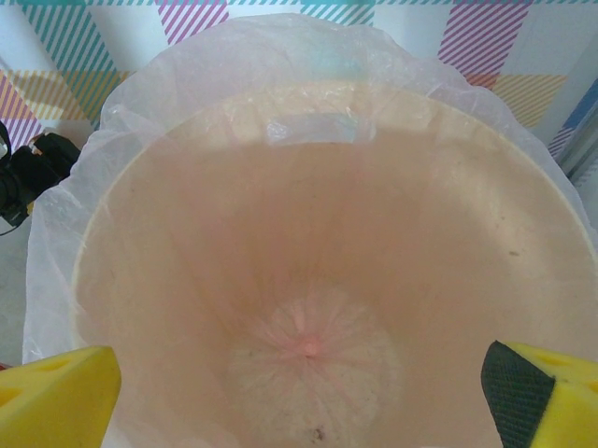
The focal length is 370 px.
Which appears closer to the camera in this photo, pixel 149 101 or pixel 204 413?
pixel 149 101

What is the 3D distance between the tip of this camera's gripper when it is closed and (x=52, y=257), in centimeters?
14.2

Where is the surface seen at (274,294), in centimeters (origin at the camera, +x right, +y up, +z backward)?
(-2.5, -8.5, -45.1)

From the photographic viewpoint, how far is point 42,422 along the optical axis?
6.7 cm

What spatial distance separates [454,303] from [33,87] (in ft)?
2.11

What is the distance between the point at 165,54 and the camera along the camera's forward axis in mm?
238

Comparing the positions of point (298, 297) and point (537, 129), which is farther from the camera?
point (537, 129)

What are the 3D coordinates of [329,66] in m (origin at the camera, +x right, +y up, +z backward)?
(0.024, 0.111, -0.257)

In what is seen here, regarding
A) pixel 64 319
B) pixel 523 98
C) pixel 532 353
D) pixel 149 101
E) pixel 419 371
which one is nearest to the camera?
pixel 532 353

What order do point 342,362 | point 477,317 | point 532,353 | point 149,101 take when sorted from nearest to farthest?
point 532,353, point 149,101, point 477,317, point 342,362

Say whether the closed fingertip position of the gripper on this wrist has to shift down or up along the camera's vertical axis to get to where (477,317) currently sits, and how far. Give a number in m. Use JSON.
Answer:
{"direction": "down", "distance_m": 0.036}

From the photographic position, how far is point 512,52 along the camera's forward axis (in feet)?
1.50

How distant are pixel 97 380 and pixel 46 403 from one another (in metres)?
0.02

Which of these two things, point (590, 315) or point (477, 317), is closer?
point (590, 315)

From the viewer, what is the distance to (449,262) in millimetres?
306

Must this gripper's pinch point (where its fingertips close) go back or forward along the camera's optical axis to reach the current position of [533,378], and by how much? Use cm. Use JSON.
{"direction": "back", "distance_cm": 1.9}

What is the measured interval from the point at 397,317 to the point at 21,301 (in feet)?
1.63

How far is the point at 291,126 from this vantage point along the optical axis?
0.29m

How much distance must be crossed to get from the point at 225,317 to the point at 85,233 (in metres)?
0.23

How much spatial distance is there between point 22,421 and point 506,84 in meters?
0.59

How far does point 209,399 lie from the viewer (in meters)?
0.33

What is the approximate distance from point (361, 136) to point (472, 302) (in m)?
0.16

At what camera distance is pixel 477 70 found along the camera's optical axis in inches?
18.91

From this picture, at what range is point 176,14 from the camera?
447 millimetres

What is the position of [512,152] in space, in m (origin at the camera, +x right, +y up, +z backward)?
(0.134, 0.045, -0.223)

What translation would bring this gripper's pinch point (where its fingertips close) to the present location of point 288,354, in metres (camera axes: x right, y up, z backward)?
(-0.009, -0.122, -0.352)

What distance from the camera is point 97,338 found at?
7.00 inches
